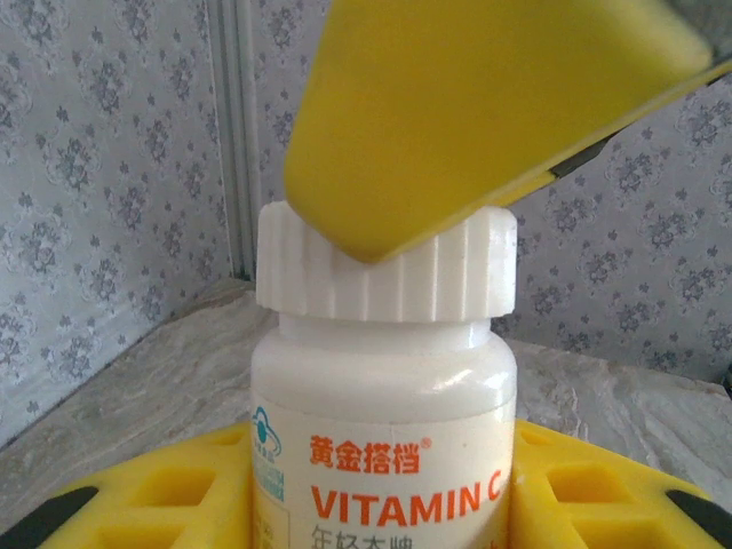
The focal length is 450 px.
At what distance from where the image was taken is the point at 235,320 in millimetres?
613

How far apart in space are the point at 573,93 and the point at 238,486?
0.218 ft

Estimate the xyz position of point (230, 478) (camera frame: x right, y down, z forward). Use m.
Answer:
(-0.021, 0.031, 0.067)

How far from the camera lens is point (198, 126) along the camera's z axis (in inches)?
23.63

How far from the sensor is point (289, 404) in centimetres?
6.0

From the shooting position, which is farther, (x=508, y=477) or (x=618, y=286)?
(x=618, y=286)

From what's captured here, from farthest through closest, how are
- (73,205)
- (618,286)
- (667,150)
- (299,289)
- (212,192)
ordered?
(212,192)
(618,286)
(667,150)
(73,205)
(299,289)

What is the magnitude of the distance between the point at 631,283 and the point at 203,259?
606mm

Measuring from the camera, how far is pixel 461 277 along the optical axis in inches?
2.27

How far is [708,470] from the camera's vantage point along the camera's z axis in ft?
1.437

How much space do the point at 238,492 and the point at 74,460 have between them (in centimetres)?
44.6

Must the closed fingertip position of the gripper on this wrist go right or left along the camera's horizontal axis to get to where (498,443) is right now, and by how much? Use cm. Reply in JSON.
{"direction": "right", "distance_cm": 1.7}

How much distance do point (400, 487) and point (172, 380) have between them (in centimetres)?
51.0

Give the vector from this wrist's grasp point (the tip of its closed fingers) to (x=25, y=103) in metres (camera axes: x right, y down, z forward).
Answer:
(-0.299, -0.183, 0.289)

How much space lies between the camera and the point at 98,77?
0.443 meters

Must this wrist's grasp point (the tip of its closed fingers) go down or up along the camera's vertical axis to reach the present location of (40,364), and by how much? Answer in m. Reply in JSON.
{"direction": "down", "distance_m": 0.053}

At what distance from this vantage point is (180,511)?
6.0 cm

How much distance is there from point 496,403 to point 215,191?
66.7 centimetres

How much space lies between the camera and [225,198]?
0.688m

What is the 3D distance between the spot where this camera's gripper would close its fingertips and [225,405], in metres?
0.427

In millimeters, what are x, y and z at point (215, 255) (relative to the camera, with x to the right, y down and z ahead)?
(-242, -30, 696)

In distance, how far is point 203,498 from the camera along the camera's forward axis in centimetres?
6.6

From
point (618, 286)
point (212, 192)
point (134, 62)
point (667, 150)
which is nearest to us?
point (134, 62)

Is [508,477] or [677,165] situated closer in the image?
[508,477]

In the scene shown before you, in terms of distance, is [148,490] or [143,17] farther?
[143,17]

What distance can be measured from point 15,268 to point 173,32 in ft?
1.045

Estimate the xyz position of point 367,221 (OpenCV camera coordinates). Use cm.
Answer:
(0.0, -0.6, 5.0)
